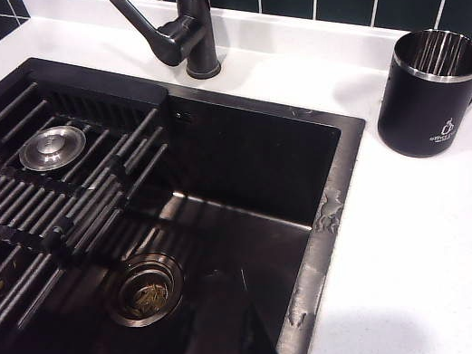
Looking at the image, how far left or right of the fingertips is the mug at (435, 86)?
1) 16 cm to the left
2) 16 cm to the right
Answer:
2) 16 cm to the right
How far are the fingers' ends from the dark slatted rack at (52, 237)?
1) 86 cm
2) 130 cm
3) 57 cm
4) 38 cm
Answer:
4) 38 cm
Robot self-check: advance 18 cm in gripper direction; still short of the mug at (435, 86)?
1) Yes
2) No
Answer:
1) Yes
